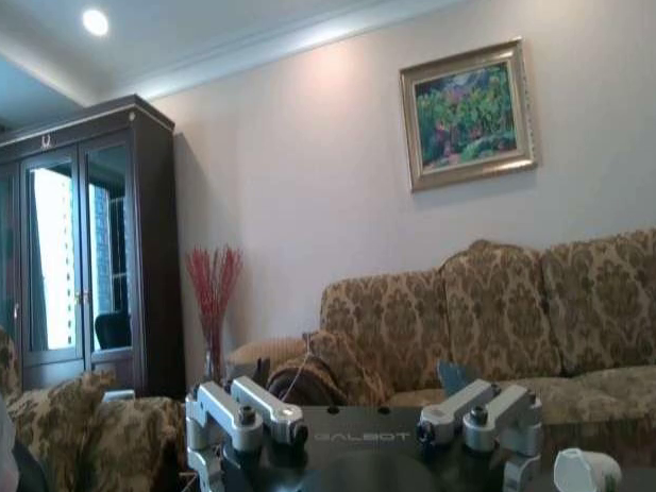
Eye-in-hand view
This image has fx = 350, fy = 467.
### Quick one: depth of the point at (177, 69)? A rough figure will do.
2.7 meters

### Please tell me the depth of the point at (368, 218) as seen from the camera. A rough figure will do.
2.3 meters

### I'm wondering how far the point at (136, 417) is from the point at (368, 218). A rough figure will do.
1.6 meters

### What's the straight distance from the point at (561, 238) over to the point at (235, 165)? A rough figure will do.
2.2 meters

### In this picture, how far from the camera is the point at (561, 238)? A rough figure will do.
2.1 meters

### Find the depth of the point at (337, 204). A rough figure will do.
2.4 meters

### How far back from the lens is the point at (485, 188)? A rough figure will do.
2.2 meters

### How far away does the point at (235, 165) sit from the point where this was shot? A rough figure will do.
2.6 meters

